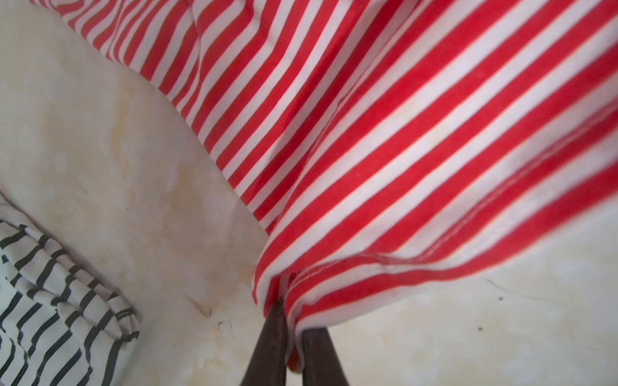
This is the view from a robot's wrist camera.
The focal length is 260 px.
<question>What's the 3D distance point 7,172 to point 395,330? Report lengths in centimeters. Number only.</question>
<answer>30</answer>
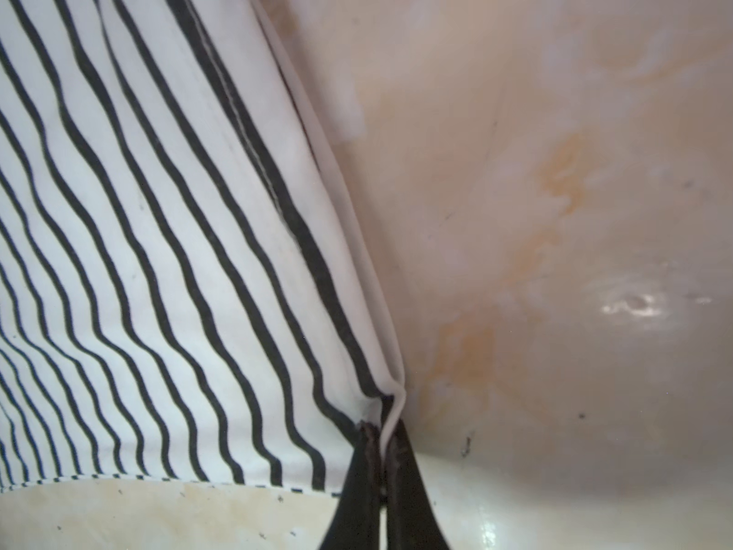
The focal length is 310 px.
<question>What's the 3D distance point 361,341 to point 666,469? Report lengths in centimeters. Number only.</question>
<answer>8</answer>
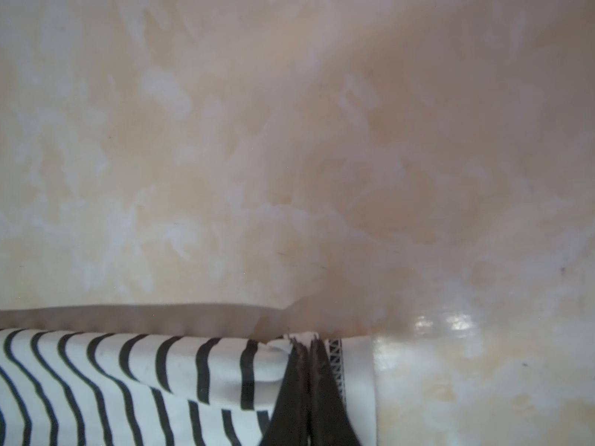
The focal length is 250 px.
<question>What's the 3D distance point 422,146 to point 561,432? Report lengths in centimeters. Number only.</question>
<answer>12</answer>
